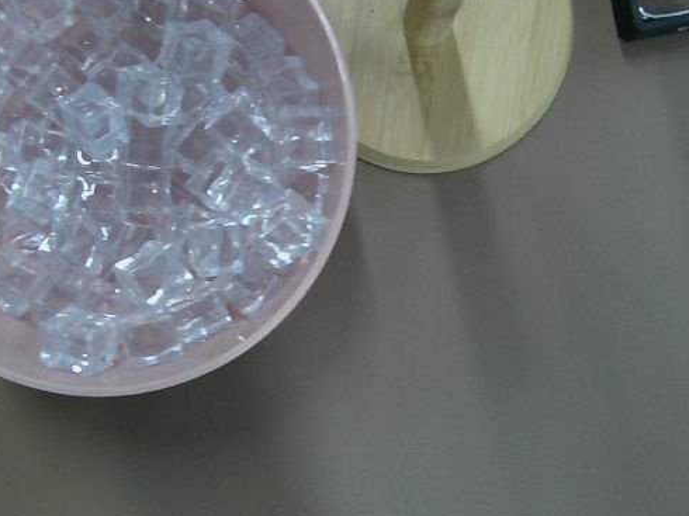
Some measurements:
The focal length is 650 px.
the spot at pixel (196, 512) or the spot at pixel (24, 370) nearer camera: the spot at pixel (24, 370)
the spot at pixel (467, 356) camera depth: 35.1 centimeters
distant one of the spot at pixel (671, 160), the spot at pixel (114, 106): the spot at pixel (671, 160)
